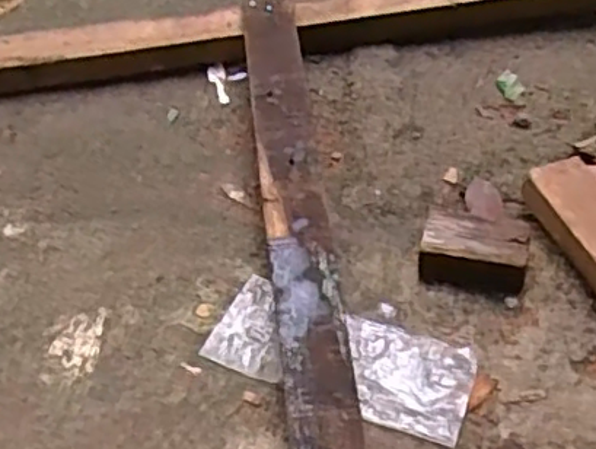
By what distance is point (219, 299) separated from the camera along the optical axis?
30.32 inches

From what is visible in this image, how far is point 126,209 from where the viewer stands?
0.87m

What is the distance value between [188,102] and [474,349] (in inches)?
18.08

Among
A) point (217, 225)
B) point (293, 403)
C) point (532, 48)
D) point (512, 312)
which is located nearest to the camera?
point (293, 403)

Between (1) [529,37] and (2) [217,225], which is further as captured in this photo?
(1) [529,37]

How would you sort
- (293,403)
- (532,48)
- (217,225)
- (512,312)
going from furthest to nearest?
1. (532,48)
2. (217,225)
3. (512,312)
4. (293,403)

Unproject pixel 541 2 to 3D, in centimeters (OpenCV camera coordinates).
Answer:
(28.9, -26.4, 96.5)

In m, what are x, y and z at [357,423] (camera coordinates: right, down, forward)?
(0.047, 0.155, 0.631)

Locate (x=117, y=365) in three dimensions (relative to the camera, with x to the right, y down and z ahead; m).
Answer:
(-0.162, 0.126, 0.735)

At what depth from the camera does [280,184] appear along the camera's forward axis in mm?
790

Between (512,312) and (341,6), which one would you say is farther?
(341,6)

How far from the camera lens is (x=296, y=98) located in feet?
2.83

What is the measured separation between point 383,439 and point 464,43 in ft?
1.72

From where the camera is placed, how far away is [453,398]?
26.51 inches

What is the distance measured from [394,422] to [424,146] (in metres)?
0.33

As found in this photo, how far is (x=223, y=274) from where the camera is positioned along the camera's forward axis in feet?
2.60

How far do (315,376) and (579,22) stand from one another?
592mm

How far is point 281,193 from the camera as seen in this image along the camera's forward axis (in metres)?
0.78

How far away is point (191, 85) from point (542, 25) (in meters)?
0.43

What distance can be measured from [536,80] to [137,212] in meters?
0.47

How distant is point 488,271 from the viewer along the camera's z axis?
758 mm

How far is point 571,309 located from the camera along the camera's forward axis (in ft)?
2.37
